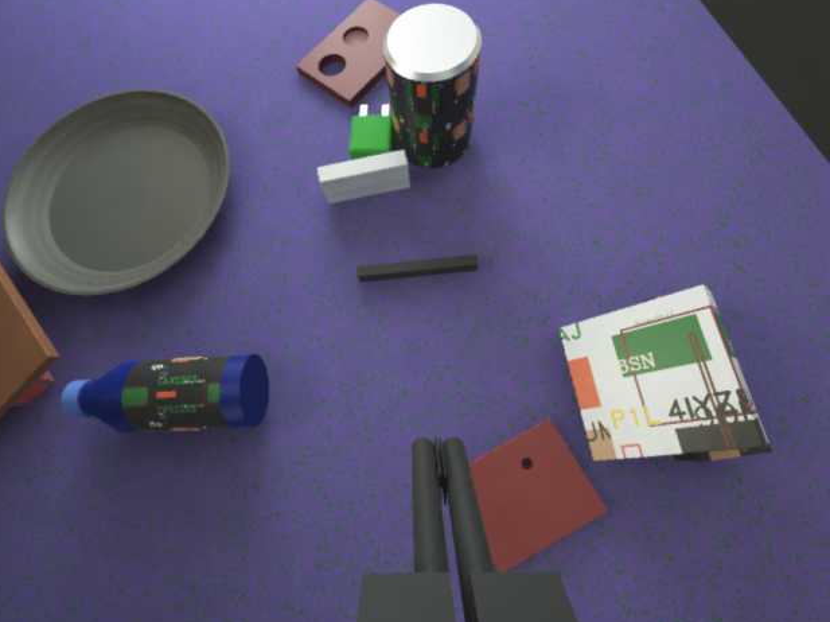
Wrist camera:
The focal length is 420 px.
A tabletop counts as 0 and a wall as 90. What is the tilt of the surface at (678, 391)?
40°

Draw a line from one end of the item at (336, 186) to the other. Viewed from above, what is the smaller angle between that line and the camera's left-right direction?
11°

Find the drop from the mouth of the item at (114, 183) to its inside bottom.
1.9 cm

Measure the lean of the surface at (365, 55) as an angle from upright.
90°

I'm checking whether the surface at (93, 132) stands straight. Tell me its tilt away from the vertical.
62°

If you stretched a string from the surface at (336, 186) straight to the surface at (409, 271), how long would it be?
10.4 cm

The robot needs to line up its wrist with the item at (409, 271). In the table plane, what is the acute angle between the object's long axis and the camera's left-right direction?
5°

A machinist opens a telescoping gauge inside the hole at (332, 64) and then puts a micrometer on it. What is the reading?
3.0 cm

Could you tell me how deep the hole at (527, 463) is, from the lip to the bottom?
0.9 cm

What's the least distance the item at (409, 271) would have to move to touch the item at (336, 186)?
7.7 cm

